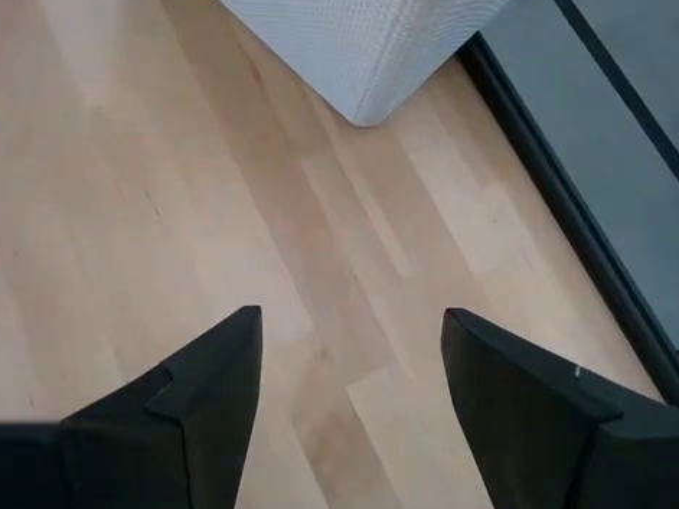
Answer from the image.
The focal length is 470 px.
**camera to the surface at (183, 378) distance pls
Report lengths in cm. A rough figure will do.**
7 cm

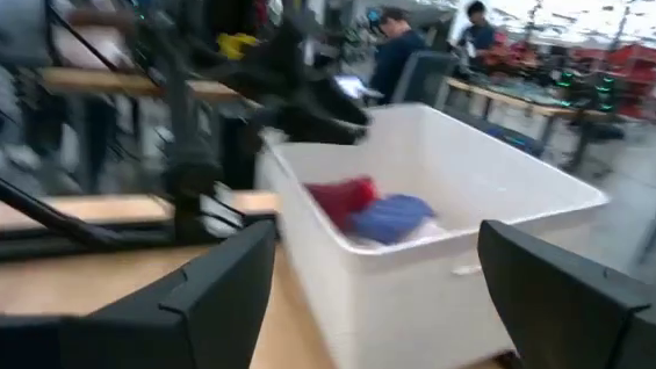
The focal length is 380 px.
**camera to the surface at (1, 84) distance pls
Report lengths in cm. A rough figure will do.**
164 cm

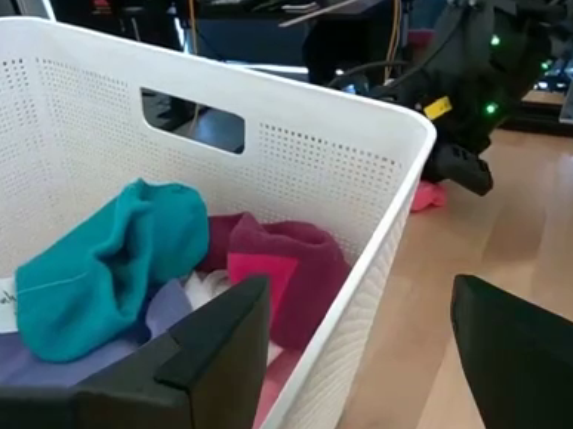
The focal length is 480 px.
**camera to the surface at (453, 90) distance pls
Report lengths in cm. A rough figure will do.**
46 cm

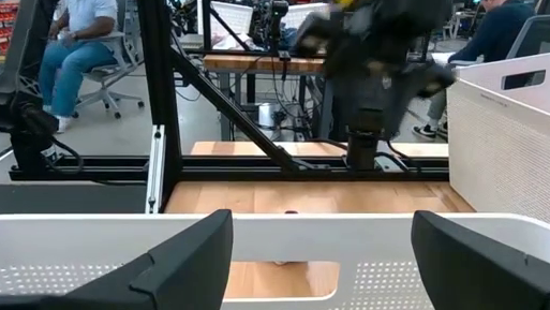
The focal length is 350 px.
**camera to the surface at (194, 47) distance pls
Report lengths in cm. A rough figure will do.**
200 cm

